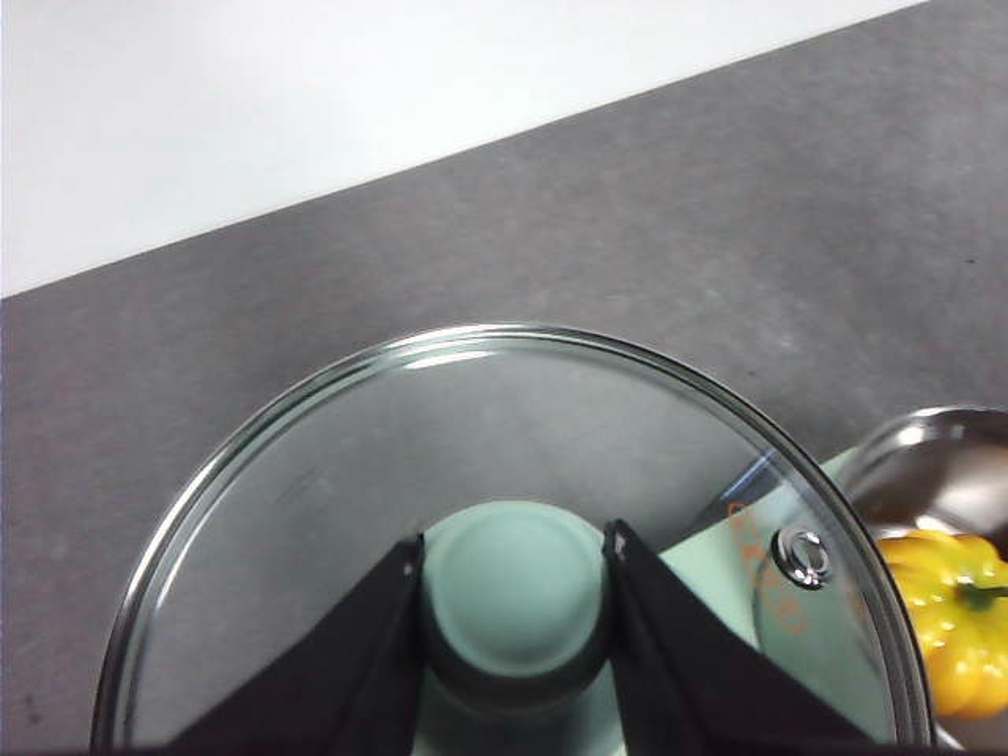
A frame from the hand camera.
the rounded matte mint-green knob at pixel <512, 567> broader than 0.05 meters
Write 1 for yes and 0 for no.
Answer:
0
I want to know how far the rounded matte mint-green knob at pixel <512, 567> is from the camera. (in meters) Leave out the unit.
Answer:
0.105
